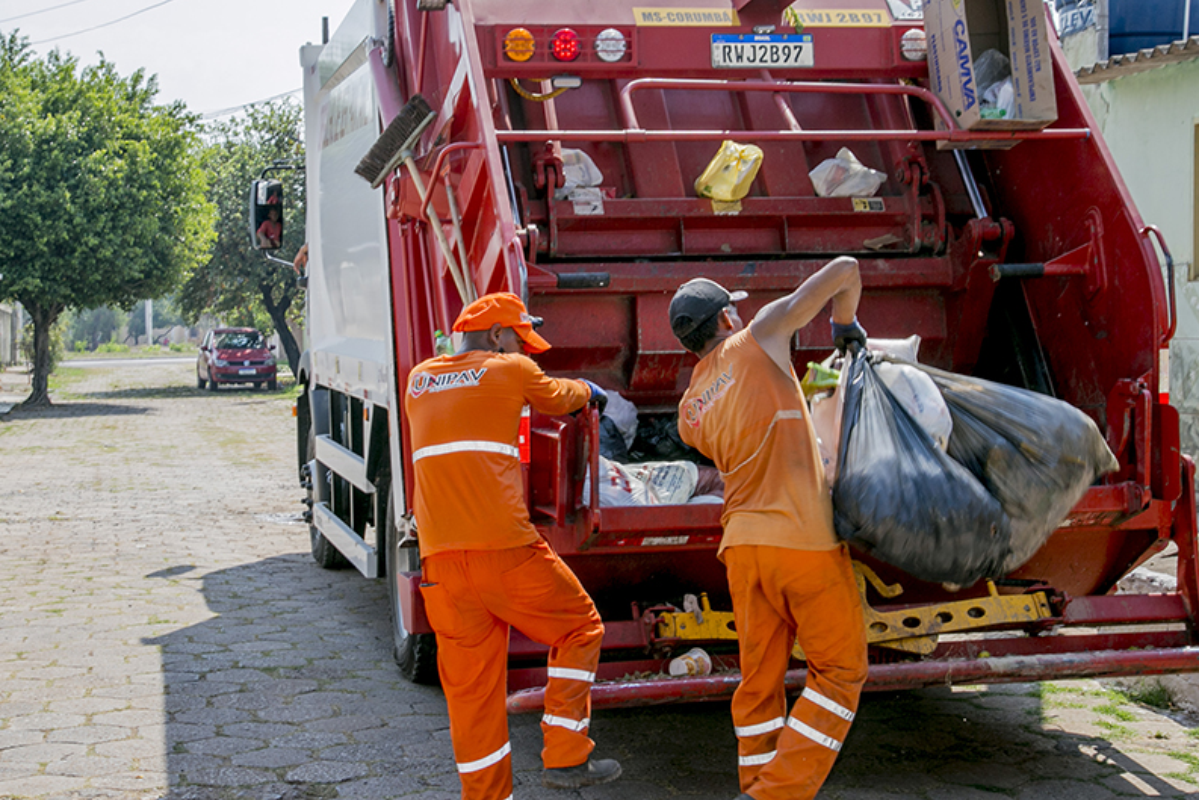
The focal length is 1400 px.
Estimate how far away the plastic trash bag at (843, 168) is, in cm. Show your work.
Endpoints: (808, 173), (886, 174)
True span ≈ 28.3 cm
Apparent span = √((886 − 808)² + (174 − 173)²) = 78 px
Distance = focal length × true span ÷ apparent span = 1400 × 28.3 ÷ 78 = 507.9 cm
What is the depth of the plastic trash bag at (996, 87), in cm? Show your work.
Endpoints: (990, 47), (1000, 118)
True span ≈ 24.8 cm
Apparent span = √((1000 − 990)² + (118 − 47)²) = 72 px
Distance = focal length × true span ÷ apparent span = 1400 × 24.8 ÷ 72 = 482.2 cm
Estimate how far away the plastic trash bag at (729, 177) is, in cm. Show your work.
Endpoints: (746, 144), (714, 213)
True span ≈ 26.6 cm
Apparent span = √((746 − 714)² + (213 − 144)²) = 76 px
Distance = focal length × true span ÷ apparent span = 1400 × 26.6 ÷ 76 = 490.0 cm
